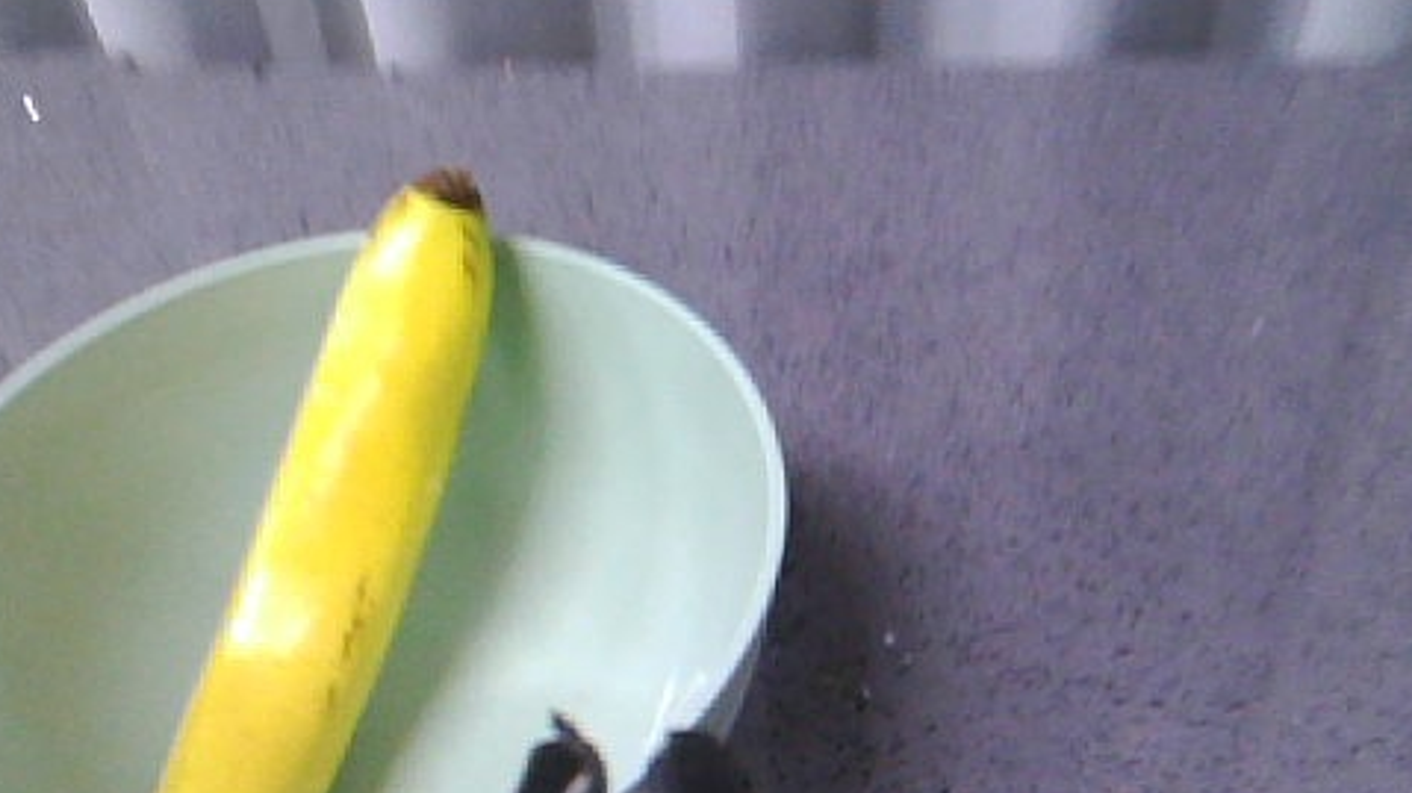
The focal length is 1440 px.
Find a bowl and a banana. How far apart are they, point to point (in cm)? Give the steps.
Bowl: at (51, 582), depth ≈ 35.5 cm
Banana: at (352, 499), depth ≈ 34.6 cm
Offset in the image plane ≈ 7.7 cm
Depth offset = 35.5 - 34.6 = 0.9 cm
Total distance = sqrt(offset in the image plane^2 + depth offset^2) = sqrt(7.7^2 + 0.9^2) = 7.8 cm
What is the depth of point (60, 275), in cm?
55.8
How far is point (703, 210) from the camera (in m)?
0.543
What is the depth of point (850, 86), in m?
0.595
